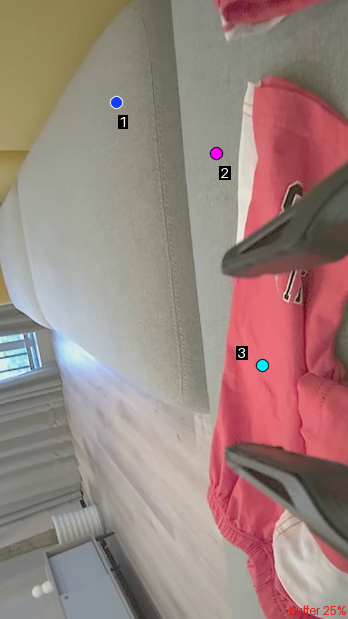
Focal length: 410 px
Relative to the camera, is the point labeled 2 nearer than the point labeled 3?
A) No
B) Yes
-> A
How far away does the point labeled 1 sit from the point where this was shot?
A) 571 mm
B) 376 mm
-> A
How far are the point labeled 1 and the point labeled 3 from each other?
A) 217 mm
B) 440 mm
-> B
